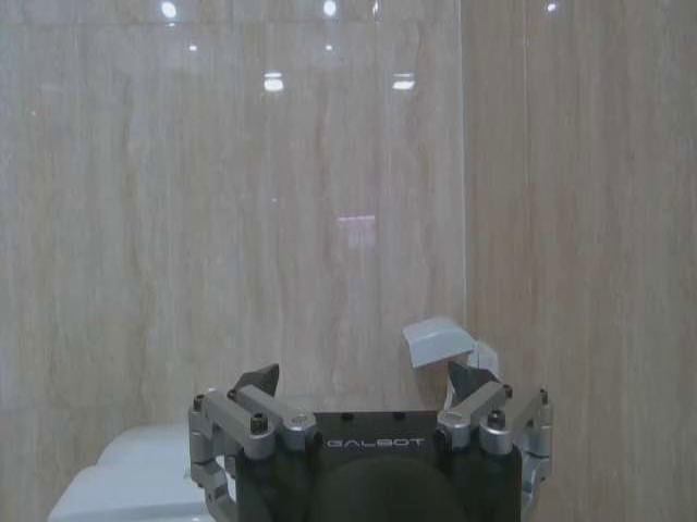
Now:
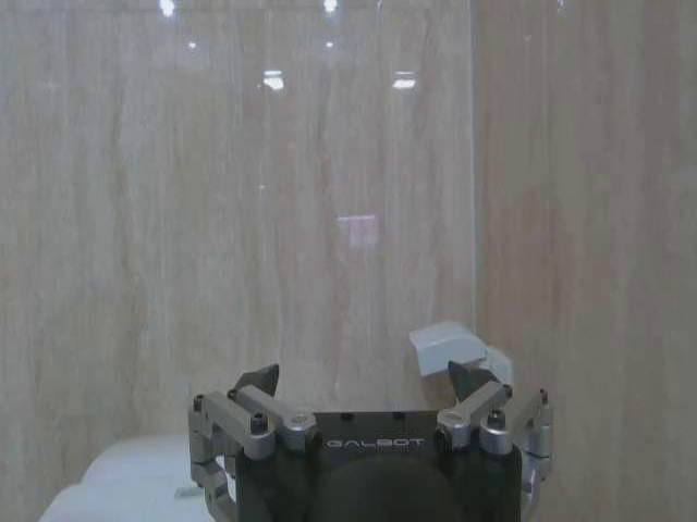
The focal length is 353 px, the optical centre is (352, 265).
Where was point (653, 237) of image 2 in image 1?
[615, 237]
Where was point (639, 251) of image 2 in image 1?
[604, 250]
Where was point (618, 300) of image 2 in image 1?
[587, 294]
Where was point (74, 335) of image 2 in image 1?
[86, 330]
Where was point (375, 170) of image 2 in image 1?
[370, 174]
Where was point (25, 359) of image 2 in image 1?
[40, 353]
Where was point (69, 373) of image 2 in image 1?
[81, 366]
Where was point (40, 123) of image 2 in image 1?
[54, 130]
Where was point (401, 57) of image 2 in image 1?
[395, 66]
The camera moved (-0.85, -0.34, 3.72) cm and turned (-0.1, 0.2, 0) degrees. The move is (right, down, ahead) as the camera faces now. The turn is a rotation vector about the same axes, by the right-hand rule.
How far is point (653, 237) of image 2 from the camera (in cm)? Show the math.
Same point in image 1: (615, 237)
Lens distortion: small
Corrected for the turn = (615, 237) rotated by (0.1, -0.2, 0) degrees = (613, 236)
Disparity in x = 613 − 653 = -40 px
Pixels from centre = 613 − 352 = 261 px
Depth = (focal length × move right − pixels from centre × move ahead) / disparity = (353 × (-0.85) − 261 × 3.72) / (-40) = (-300.05 − 970.92) / (-40) = -1270.97 / (-40) = 31.8 cm
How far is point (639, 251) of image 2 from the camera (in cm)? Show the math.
Same point in image 1: (604, 250)
Lens distortion: small
Corrected for the turn = (604, 250) rotated by (0.1, -0.2, 0) degrees = (602, 249)
Disparity in x = 602 − 639 = -37 px
Pixels from centre = 602 − 352 = 250 px
Depth = (focal length × move right − pixels from centre × move ahead) / disparity = (353 × (-0.85) − 250 × 3.72) / (-37) = (-300.05 − 930) / (-37) = -1230.05 / (-37) = 33.2 cm
